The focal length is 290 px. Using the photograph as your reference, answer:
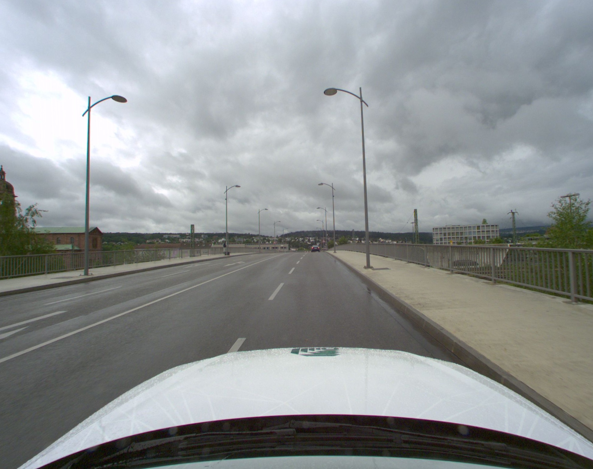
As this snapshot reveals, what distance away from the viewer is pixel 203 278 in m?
10.8

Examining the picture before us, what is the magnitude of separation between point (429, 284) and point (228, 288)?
514 centimetres

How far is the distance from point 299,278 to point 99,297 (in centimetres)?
565

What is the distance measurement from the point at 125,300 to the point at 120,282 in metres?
5.03

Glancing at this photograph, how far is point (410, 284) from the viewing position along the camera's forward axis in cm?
699

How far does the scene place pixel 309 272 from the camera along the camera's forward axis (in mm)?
12355

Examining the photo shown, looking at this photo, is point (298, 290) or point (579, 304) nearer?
point (298, 290)

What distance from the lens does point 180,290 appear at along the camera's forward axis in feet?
25.9

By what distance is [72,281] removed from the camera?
1272cm

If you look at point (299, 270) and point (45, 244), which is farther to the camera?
point (45, 244)

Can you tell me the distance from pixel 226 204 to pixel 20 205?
63.5 ft

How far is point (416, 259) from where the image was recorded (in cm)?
1370

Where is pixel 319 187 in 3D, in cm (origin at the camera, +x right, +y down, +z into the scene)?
(305, -583, 3651)

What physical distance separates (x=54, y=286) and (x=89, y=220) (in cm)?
507

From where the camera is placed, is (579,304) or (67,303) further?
(579,304)

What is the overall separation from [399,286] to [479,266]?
3.46 metres

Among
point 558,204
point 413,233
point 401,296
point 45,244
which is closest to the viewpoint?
point 401,296

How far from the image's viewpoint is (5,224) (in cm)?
2034

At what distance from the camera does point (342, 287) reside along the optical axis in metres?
7.74

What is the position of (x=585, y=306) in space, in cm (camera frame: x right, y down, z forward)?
(1083, 263, 1037)

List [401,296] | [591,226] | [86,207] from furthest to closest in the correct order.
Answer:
[86,207] > [591,226] > [401,296]

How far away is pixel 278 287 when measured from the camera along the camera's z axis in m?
8.07

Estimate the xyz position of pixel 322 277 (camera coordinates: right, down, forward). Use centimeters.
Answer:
(96, 152, 1046)
